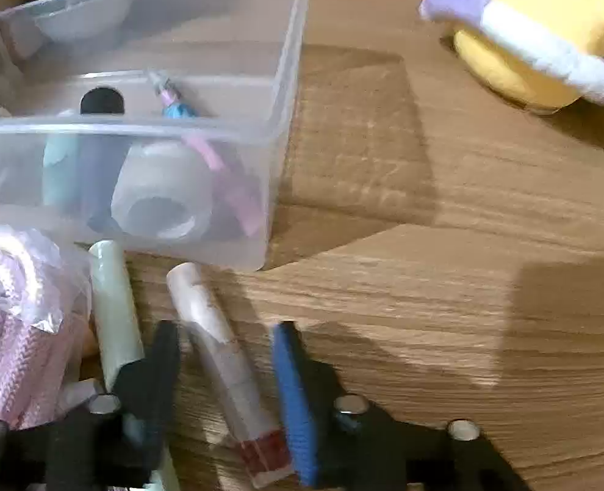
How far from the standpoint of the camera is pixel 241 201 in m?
0.116

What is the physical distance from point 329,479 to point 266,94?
21.4cm

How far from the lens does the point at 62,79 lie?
0.238 m

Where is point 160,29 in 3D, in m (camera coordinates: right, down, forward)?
(-0.088, -0.146, 0.209)

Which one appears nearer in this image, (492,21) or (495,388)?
(495,388)

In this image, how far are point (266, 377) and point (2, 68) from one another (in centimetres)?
31.7

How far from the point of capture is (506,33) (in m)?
0.167

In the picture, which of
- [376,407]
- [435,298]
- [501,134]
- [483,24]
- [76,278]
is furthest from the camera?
[501,134]

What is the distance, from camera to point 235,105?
21.7 cm

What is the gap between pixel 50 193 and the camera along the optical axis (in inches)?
4.81

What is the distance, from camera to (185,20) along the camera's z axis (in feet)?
0.668

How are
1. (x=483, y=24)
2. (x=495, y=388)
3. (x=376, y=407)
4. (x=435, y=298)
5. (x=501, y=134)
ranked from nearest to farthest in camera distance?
(x=376, y=407)
(x=495, y=388)
(x=435, y=298)
(x=483, y=24)
(x=501, y=134)

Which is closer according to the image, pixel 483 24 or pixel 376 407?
pixel 376 407

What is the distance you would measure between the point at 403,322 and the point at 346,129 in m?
0.116

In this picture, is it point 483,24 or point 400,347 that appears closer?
point 400,347

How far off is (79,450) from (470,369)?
0.133 meters

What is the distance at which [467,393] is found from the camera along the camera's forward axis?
126 millimetres

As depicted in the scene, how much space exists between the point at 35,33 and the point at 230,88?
0.166m

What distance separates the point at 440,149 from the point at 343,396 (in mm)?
165

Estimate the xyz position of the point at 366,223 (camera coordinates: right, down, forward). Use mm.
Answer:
(29, -10, 170)

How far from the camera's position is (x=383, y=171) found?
190mm

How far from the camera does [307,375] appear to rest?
0.298 ft

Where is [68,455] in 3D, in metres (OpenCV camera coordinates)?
(-0.042, 0.041, 0.054)
